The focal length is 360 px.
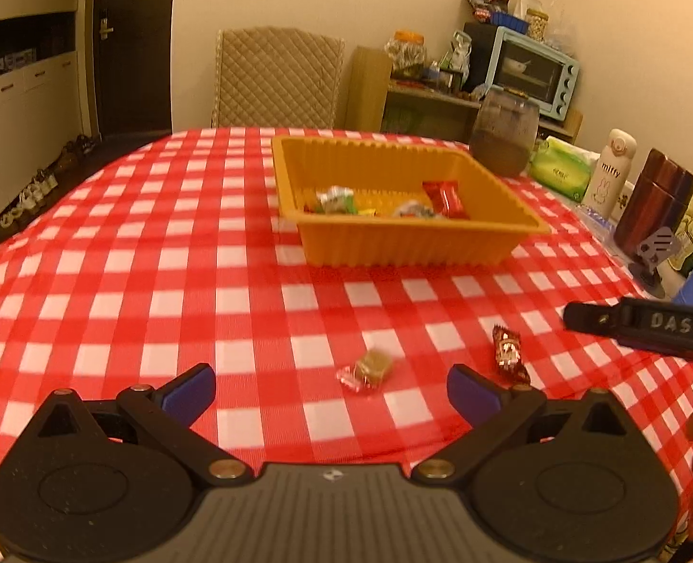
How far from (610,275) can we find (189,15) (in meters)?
1.498

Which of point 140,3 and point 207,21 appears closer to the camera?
point 207,21

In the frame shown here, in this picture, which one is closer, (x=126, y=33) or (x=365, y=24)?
(x=365, y=24)

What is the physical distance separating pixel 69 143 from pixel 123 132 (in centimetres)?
57.1

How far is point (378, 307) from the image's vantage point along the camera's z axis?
29.7cm

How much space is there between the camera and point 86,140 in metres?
2.176

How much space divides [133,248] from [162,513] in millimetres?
320

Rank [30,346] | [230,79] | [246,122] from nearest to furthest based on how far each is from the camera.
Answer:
[30,346] → [230,79] → [246,122]

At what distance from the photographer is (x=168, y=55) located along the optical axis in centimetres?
214.3

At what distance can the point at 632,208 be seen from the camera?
473 millimetres

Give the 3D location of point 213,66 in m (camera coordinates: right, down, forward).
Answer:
(-0.507, -0.835, 1.129)

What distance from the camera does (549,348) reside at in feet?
0.943

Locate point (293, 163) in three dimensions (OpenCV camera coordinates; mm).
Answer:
(-65, -146, 420)

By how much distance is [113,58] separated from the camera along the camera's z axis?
79.93 inches

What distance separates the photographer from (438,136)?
1.495 metres

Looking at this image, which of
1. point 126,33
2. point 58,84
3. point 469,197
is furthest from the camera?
point 126,33

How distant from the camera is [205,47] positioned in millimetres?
1070

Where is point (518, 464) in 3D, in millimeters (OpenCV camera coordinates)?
(34, 36, 57)

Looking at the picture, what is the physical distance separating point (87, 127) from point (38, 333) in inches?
122.78

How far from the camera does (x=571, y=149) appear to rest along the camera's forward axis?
0.614 metres

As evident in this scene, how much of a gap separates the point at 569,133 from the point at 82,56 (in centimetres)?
333.5

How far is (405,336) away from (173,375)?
0.575 ft

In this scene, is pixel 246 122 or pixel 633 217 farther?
pixel 246 122
